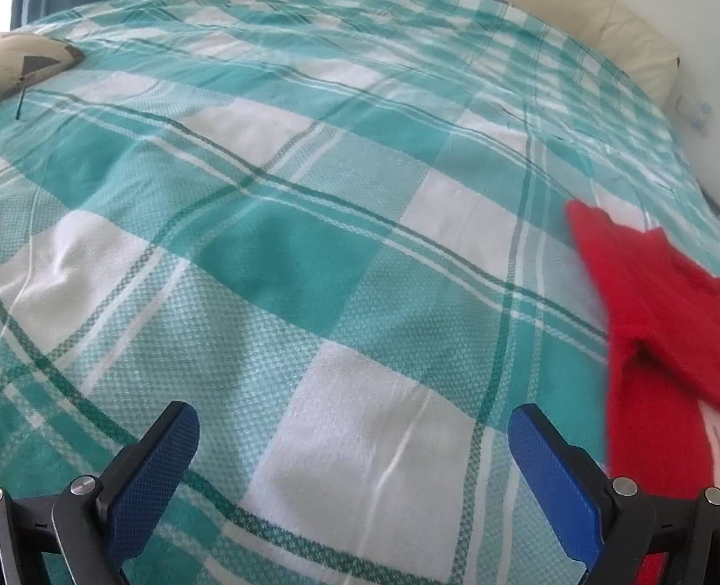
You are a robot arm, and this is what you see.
1. Which has the lower depth value, the surface at (311, 407) or the surface at (312, 77)? Answer in a sentence.
Between the surface at (311, 407) and the surface at (312, 77), the one closer to the camera is the surface at (311, 407).
2. nearer the camera? the surface at (433, 332) or the surface at (499, 260)
Answer in a sentence.
Of the two, the surface at (433, 332) and the surface at (499, 260), the one nearest the camera is the surface at (433, 332).
3. How far off is the surface at (163, 402) from whoever took this picture? Answer in a sentence.
The distance between the lens and the surface at (163, 402) is 11.9 centimetres.
4. Can you tell how far the surface at (605, 246) is from the camera? Answer in a sentence.
By my estimate, the surface at (605, 246) is 23.6 centimetres from the camera.
5. Guess how far the surface at (466, 119) is from the lens. Answer in a sentence.
Along the camera's viewing axis, the surface at (466, 119) is 34.6 centimetres out.
6. What is the distance between the surface at (312, 77) and the surface at (605, 246), measured point to point? Answer in a sentence.
The surface at (312, 77) and the surface at (605, 246) are 31.0 centimetres apart.
